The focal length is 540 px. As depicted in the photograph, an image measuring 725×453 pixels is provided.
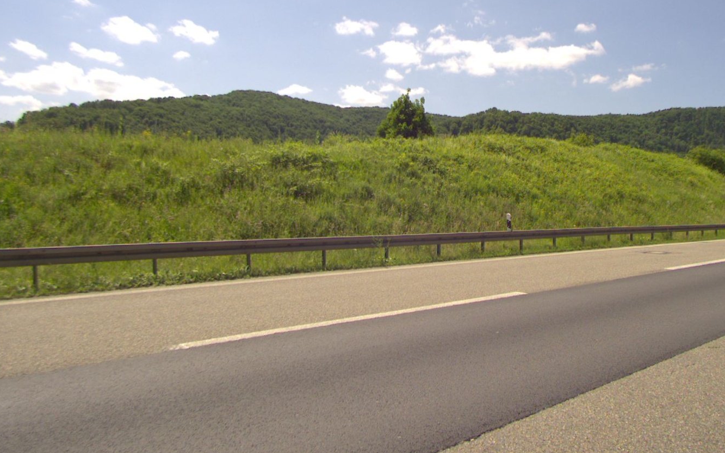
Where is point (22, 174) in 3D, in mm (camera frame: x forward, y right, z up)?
(14364, -8581, 1273)

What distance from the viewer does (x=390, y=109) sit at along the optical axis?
43433 mm

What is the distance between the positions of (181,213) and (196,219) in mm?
407

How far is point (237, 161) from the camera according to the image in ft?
59.7

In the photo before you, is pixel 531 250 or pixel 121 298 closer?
pixel 121 298

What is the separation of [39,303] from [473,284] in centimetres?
723

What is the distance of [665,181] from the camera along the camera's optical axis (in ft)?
131

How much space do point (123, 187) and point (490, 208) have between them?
14.0 meters

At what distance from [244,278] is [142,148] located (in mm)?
8141

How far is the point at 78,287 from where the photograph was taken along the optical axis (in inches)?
395

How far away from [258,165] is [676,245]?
1639 centimetres

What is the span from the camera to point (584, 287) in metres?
9.86

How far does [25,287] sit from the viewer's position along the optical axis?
9811mm

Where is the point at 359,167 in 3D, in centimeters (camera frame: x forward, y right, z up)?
(2167, -11, 228)

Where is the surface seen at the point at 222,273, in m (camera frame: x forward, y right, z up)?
(11.70, -2.92, -0.95)

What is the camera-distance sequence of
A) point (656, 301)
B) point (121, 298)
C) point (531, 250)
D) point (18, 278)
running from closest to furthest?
point (656, 301) < point (121, 298) < point (18, 278) < point (531, 250)

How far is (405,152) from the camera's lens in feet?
80.3

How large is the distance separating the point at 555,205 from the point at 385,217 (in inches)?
450

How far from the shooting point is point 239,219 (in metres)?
15.4

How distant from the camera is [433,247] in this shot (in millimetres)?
16024

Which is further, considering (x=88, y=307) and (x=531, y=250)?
(x=531, y=250)

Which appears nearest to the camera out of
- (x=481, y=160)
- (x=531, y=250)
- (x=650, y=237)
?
(x=531, y=250)

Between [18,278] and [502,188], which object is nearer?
[18,278]
